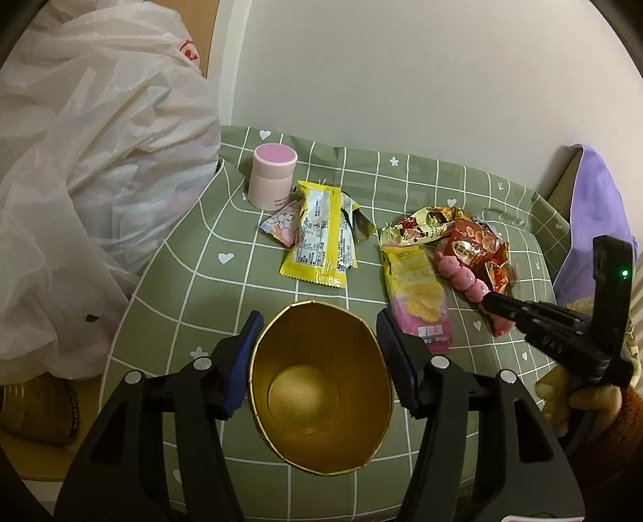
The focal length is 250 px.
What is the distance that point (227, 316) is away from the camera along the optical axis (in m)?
0.19

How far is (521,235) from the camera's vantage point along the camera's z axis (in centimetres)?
32.2

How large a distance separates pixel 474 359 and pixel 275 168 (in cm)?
29.8

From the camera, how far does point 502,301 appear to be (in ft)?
0.61

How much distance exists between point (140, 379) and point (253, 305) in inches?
5.60

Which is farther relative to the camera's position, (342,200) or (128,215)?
(342,200)

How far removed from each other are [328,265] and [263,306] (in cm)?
7.0

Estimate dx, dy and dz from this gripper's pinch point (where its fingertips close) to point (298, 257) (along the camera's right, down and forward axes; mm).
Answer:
(-19, -35, 100)

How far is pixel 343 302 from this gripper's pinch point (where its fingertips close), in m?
0.10

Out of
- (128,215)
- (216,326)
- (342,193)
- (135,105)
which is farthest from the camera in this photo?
(342,193)

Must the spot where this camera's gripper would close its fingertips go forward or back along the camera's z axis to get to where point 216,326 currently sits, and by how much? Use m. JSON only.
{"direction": "forward", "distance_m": 0.051}

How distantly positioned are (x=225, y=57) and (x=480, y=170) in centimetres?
40.6

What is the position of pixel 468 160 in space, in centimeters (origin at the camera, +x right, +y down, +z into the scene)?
(24.0, -15.5, 32.1)

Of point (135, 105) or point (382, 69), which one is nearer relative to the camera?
point (135, 105)

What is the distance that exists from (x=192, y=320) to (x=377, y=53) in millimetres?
350

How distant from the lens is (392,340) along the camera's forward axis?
0.306ft

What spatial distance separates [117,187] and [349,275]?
8.52 inches

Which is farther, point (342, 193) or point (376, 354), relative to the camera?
point (342, 193)

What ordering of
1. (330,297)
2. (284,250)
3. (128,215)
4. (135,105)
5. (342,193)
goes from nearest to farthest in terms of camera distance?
(135,105), (128,215), (330,297), (284,250), (342,193)

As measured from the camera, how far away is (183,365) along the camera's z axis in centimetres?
15.2

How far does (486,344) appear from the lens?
230 millimetres

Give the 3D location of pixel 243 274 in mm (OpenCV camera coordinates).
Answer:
(-69, 16, 220)

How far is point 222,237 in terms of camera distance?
9.42 inches

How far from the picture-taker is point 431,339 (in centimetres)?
20.8

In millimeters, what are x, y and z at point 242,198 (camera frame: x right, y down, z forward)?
(-90, -70, 279)

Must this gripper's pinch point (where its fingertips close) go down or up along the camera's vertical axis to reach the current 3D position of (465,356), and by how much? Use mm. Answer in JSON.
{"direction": "down", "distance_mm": 72}

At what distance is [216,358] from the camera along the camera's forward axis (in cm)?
8.0
